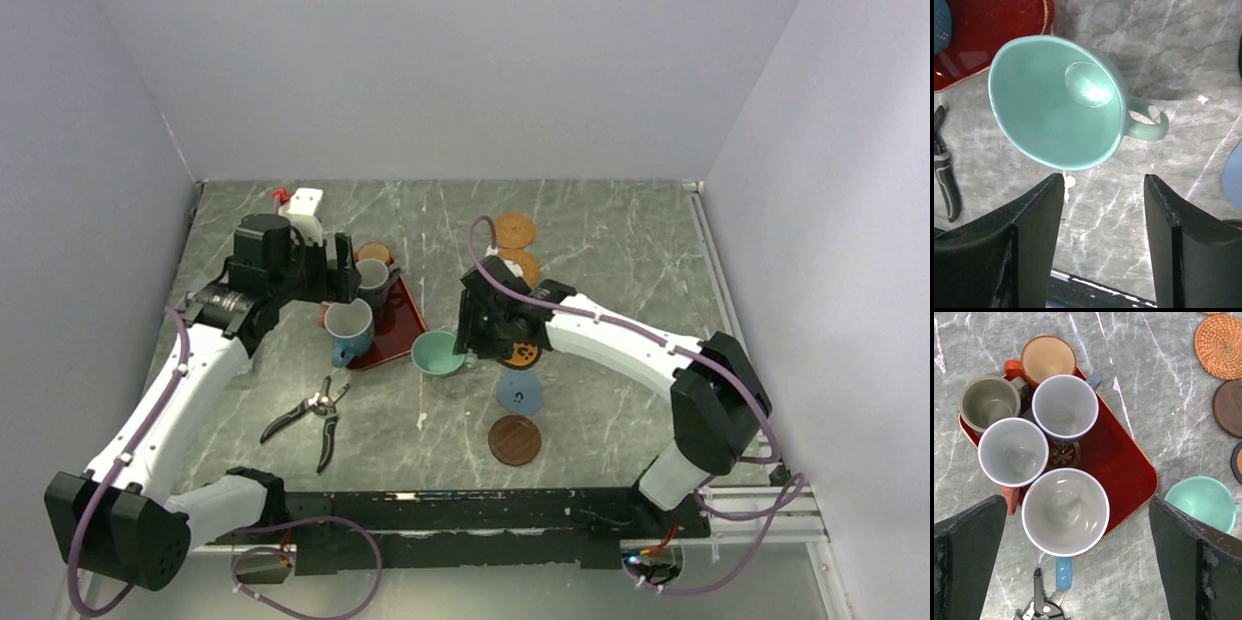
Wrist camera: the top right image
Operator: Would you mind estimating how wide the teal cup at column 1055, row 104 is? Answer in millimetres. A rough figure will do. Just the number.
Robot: 90
